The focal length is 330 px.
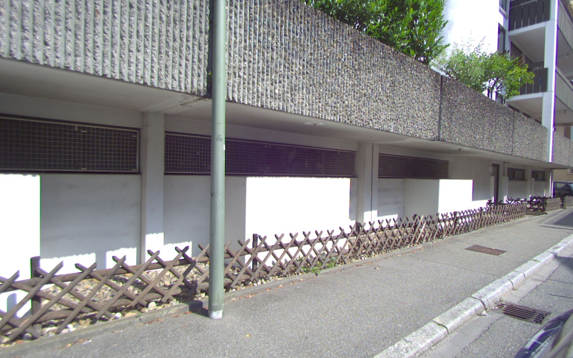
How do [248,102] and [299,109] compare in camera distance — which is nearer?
[248,102]

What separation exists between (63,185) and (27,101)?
98 centimetres

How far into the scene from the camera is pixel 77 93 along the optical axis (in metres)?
3.42

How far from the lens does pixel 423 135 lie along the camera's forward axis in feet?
20.2

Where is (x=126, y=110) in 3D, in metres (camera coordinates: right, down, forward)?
(-2.13, -0.88, 4.27)

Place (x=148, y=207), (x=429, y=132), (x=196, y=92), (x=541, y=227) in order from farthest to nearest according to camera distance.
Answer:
1. (x=541, y=227)
2. (x=429, y=132)
3. (x=148, y=207)
4. (x=196, y=92)

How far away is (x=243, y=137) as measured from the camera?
5.63 m

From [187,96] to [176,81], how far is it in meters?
0.34

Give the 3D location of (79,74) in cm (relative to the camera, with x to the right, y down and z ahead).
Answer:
(-174, -84, 268)

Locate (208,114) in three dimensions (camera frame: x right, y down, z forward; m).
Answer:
(-1.10, -0.88, 4.57)

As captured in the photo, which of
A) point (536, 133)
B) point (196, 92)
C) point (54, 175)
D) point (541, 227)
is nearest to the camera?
point (196, 92)

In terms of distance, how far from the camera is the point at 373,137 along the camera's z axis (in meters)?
7.09

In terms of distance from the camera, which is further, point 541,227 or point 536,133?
point 536,133

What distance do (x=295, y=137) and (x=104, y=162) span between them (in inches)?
134

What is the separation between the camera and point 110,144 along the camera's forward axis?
423cm

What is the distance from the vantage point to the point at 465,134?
7436 mm

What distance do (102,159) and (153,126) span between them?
2.50 feet

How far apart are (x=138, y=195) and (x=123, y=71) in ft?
7.17

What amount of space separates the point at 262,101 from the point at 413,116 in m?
3.41

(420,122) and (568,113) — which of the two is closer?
(420,122)

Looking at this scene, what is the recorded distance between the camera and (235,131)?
5.44 meters

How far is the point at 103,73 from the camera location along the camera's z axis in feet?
8.33

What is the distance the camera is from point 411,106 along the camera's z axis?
19.1 ft
